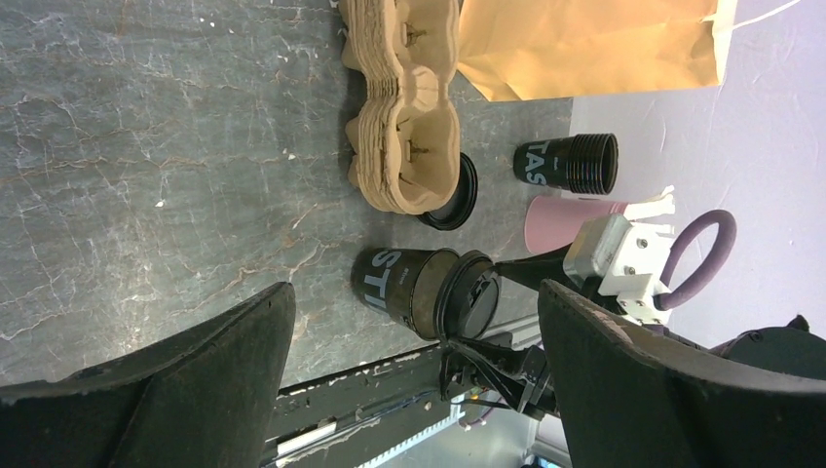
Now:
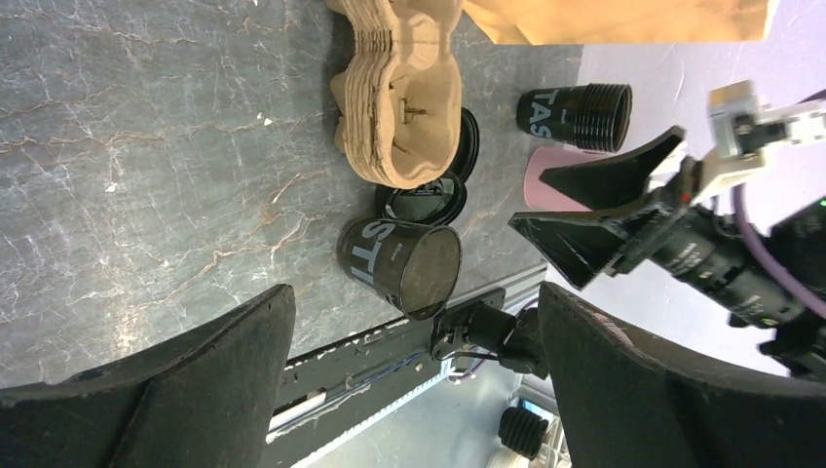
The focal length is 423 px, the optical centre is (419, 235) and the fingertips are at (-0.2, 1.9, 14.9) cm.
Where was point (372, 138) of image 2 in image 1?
[382, 167]
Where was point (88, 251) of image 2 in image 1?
[135, 257]
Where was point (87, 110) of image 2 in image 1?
[148, 138]
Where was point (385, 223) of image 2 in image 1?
[392, 252]
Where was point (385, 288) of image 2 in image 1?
[397, 309]
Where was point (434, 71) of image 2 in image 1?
[435, 115]
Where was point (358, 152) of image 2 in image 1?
[370, 181]
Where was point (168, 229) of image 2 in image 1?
[202, 244]
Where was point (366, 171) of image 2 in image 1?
[377, 198]
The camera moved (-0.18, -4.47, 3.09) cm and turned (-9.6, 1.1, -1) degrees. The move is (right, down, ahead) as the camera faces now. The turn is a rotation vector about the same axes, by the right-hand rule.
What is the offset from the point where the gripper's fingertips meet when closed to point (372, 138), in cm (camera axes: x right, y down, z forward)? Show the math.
In image 1: (382, 167)
Lens distortion: small
Corrected for the turn = (382, 167) rotated by (9.6, -1.1, 1) degrees = (374, 91)
Parallax in y = 91 − 138 = -47 px
Pixels from centre = 91 − 235 = -144 px
Depth = (focal length × move down − pixels from centre × move ahead) / parallax = (423 × (-4.47) − (-144) × 3.09) / (-47) = (-1890.81 − (-444.96)) / (-47) = -1445.85 / (-47) = 30.8 cm
Right of the camera = (x − centre x) × depth / focal length = (372 − 419) × 30.8 / 423 = -3.4 cm
Down from the camera = (y − centre y) × depth / focal length = (138 − 235) × 30.8 / 423 = -7.1 cm
Offset = (right, down, depth) − fingertips = (-3.4, -7.1, 30.8) − (-0.2, 1.9, 14.9) = (-3.2, -9.0, 15.9) cm
Between the fingers? no
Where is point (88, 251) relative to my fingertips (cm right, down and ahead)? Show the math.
In image 1: (135, 257)
Lens distortion: small
Corrected for the turn = (135, 257) rotated by (9.6, -1.1, 1) degrees = (121, 181)
Parallax in y = 181 − 251 = -70 px
Pixels from centre = 181 − 235 = -54 px
Depth = (focal length × move down − pixels from centre × move ahead) / parallax = (423 × (-4.47) − (-54) × 3.09) / (-70) = (-1890.81 − (-166.86)) / (-70) = -1723.95 / (-70) = 24.6 cm
Right of the camera ≈ -19.6 cm
Down from the camera ≈ 0.9 cm
Offset = (right, down, depth) − fingertips = (-19.6, 0.9, 24.6) − (-0.2, 1.9, 14.9) = (-19.4, -1.0, 9.7) cm
Between the fingers? no
